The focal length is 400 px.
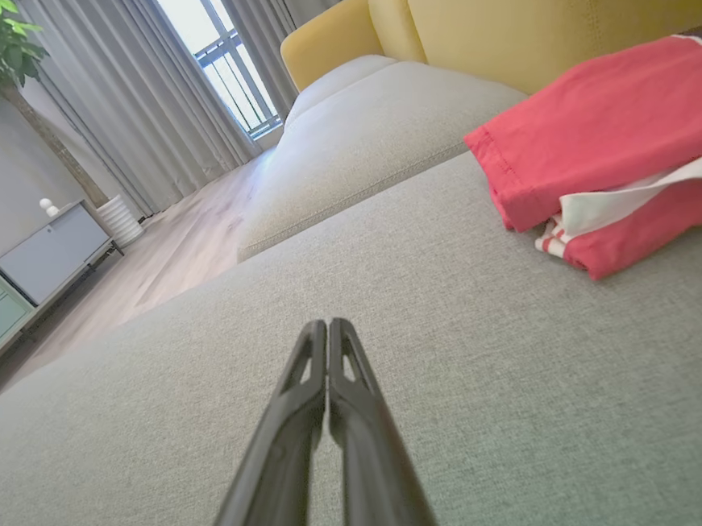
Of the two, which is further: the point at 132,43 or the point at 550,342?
the point at 132,43

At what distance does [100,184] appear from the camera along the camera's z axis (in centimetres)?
335.8

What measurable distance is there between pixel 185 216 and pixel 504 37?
2.700 m

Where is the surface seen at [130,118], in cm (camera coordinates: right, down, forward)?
(-195.4, -128.3, 349.6)

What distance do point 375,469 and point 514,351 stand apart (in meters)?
0.152

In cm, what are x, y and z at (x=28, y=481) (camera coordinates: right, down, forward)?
(-25.8, 17.4, 27.8)

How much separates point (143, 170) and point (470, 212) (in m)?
4.032

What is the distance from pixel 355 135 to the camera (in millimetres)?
750

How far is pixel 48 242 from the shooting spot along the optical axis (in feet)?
7.601

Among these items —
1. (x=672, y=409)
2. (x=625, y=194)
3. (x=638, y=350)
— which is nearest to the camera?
(x=672, y=409)

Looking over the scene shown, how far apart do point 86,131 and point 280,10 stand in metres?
2.000

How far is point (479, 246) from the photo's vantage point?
0.268 metres

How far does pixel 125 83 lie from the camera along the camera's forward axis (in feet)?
11.062

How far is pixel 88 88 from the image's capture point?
131.88 inches

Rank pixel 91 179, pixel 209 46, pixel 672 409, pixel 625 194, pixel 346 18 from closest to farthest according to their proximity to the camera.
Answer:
pixel 672 409
pixel 625 194
pixel 346 18
pixel 91 179
pixel 209 46

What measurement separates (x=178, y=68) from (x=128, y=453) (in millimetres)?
3798

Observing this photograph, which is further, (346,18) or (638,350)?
(346,18)

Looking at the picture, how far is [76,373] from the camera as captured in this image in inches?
16.41

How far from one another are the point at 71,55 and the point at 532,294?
13.929ft

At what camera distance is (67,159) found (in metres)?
2.926

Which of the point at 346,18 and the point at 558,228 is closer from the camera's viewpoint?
the point at 558,228

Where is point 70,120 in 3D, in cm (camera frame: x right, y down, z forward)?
(-249.5, -127.7, 344.2)

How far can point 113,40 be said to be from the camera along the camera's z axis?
3.226 meters
